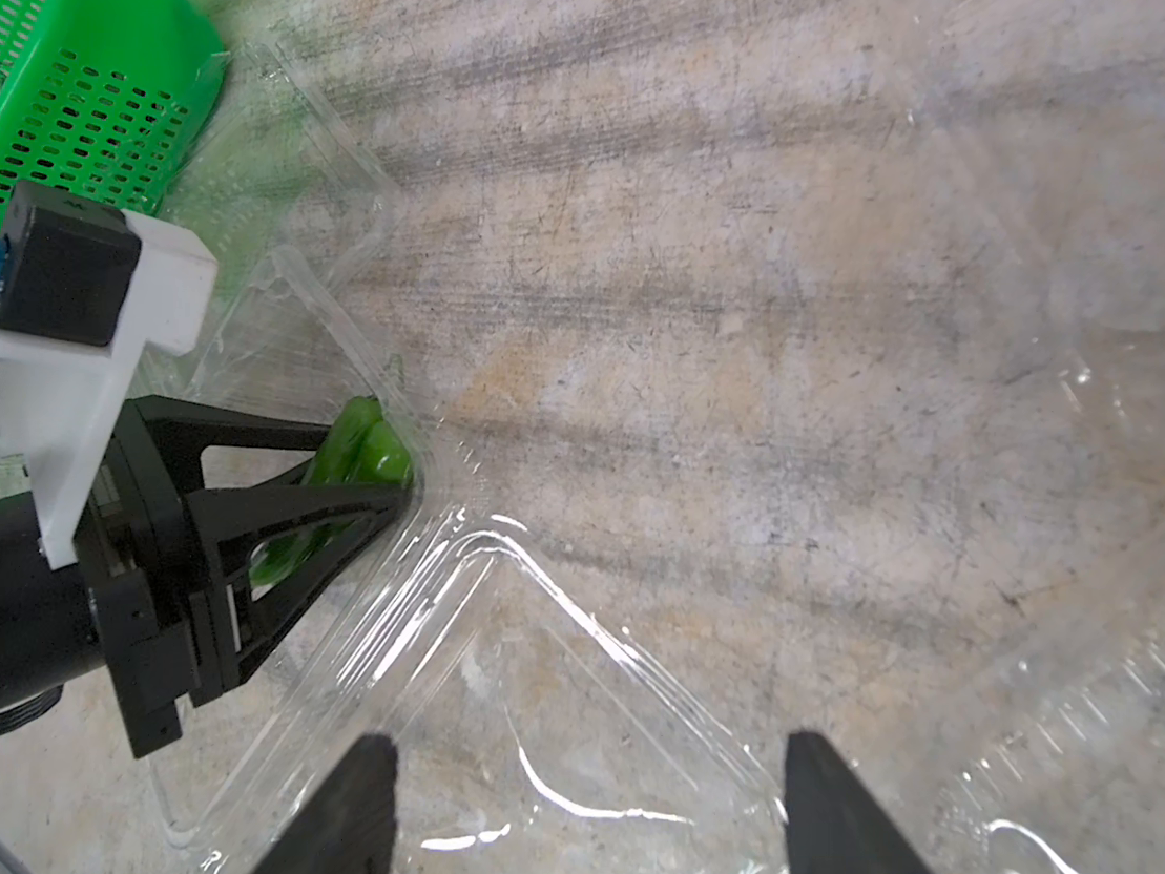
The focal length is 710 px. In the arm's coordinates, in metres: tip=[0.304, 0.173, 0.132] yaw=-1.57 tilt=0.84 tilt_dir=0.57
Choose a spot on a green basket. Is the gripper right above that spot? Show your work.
Green basket: at (75, 45)
Spot straight below the gripper: (816, 668)
Offset right in the picture ≈ -0.298 m
Offset up in the picture ≈ 0.240 m
Picture right, in the arm's axes = (cos(yaw), sin(yaw)) = (cos(-1.57), sin(-1.57)) = (0.001, -1.000)
Picture up, in the arm's axes = (-sin(yaw), cos(yaw)) = (1.000, 0.001)
Move = offset right * picture right + offset up * picture up = -0.298 * (0.001, -1.000) + 0.240 * (1.000, 0.001) = (0.240, 0.298) m
Target = tip + move = (0.304, 0.173) + (0.240, 0.298) = (0.544, 0.471) m
Distance to move = sqrt(0.240^2 + 0.298^2) = 0.383 m
Lined up (within 0.02 m)? 0.383 >= 0.02, so no
